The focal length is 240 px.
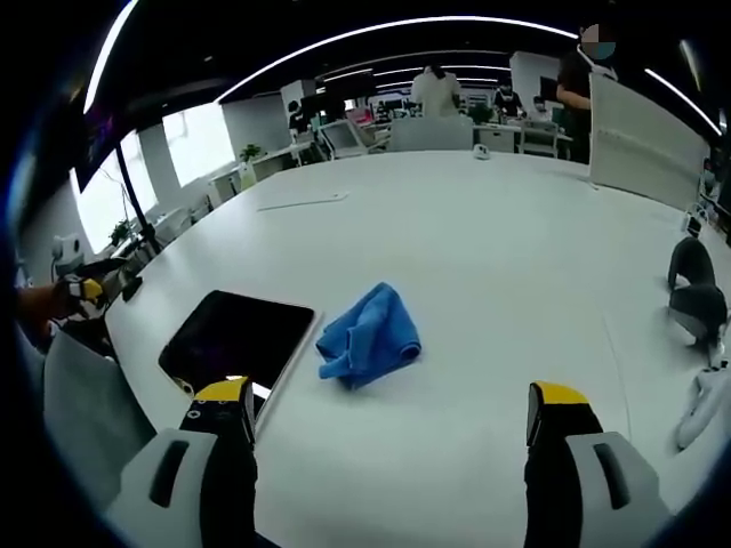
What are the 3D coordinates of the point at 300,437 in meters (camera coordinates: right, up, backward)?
(-0.059, -0.121, -0.146)

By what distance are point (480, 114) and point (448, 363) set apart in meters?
3.102

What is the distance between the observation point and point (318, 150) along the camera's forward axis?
352.0 cm

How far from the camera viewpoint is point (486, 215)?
0.377 metres

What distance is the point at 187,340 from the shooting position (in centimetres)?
24.1

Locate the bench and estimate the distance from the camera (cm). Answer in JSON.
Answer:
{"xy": [503, 252], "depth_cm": 28.6}

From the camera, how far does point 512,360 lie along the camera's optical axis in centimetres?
17.0

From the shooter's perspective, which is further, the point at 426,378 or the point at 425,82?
the point at 425,82

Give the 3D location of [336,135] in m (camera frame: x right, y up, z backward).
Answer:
(-0.380, 1.277, -1.849)

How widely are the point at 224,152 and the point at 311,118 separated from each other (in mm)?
2295

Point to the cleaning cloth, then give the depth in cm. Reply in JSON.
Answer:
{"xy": [368, 335], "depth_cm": 17.6}

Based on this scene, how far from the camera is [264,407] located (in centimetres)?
16.8

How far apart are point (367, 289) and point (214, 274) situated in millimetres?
315

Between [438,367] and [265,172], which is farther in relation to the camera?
[265,172]

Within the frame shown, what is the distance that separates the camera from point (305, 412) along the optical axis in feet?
0.536

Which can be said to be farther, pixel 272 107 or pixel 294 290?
pixel 272 107

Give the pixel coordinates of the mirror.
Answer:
(238,340)

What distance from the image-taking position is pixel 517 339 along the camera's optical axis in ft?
0.604

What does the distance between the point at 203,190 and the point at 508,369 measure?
5294 millimetres

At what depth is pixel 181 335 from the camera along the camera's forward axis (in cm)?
25.1
